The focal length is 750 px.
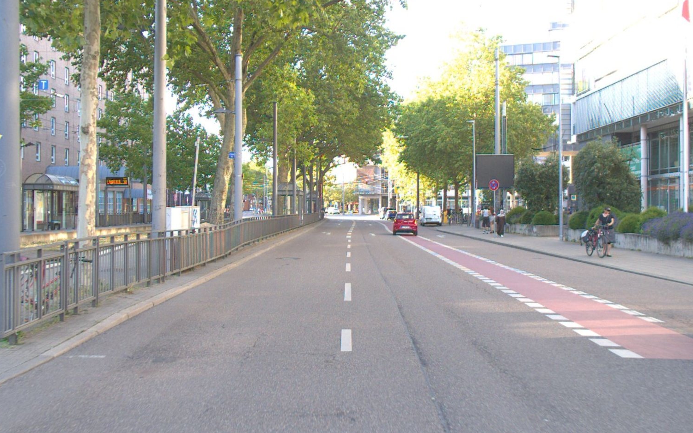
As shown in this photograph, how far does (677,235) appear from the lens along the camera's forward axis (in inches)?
957

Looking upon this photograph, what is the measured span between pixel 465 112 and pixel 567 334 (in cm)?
7040

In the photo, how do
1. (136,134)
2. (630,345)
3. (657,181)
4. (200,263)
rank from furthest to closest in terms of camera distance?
1. (136,134)
2. (657,181)
3. (200,263)
4. (630,345)

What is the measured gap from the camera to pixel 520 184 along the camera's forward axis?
146ft

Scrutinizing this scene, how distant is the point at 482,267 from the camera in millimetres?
20589

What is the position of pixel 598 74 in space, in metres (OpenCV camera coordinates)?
(18.38, -9.87, 54.71)

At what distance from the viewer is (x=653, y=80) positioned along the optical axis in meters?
44.9

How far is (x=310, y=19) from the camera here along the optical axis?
12700 mm

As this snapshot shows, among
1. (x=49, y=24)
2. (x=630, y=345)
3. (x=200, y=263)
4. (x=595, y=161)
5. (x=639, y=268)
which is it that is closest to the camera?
(x=630, y=345)

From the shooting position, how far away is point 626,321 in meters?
10.6

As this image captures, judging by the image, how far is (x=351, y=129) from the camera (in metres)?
60.8

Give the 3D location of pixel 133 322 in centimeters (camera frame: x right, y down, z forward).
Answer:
(-282, 134, 982)

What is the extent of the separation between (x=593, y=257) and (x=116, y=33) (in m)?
17.4

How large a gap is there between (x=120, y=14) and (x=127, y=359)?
6.27 m

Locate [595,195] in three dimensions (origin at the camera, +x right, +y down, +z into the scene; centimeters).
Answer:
(1112, -89, 3359)

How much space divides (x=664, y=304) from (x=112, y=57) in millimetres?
30113

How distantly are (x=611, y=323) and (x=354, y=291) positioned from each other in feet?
16.1

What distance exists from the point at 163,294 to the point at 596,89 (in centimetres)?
4843

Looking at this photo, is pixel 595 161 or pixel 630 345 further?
pixel 595 161

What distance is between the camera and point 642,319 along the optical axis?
1083 cm

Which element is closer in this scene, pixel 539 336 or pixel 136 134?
pixel 539 336

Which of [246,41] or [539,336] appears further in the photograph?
[246,41]

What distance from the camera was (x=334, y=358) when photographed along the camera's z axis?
24.7 ft
